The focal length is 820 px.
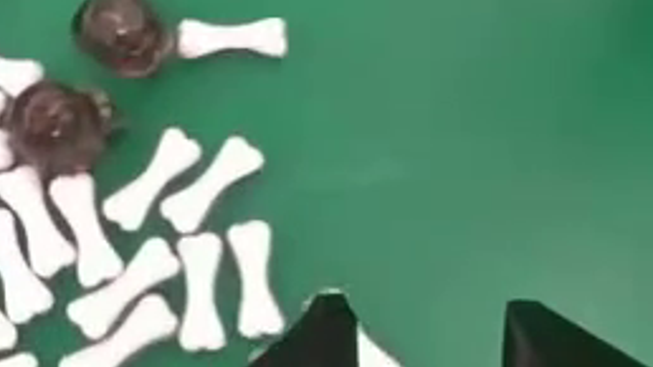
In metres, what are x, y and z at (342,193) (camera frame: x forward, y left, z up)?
(0.194, -0.004, -0.002)

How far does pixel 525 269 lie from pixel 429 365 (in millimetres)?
33

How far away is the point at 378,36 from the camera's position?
0.207 meters

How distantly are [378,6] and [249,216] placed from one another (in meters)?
0.064

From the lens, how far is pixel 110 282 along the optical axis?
0.180 m

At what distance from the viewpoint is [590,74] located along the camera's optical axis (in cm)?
21.0

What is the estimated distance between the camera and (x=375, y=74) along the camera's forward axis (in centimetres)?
20.4

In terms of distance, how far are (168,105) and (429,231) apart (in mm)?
68

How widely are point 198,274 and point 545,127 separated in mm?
92

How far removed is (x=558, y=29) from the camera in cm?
21.3

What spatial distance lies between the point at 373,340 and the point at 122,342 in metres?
0.055

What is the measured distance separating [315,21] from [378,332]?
78 millimetres

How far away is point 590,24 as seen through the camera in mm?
214

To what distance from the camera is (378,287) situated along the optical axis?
0.189m

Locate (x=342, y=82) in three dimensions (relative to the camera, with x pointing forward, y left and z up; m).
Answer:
(0.202, -0.004, 0.025)

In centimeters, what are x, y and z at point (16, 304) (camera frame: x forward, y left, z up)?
(17.5, 6.6, -2.6)

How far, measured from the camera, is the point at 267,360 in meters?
0.084

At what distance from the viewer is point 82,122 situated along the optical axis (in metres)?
0.182
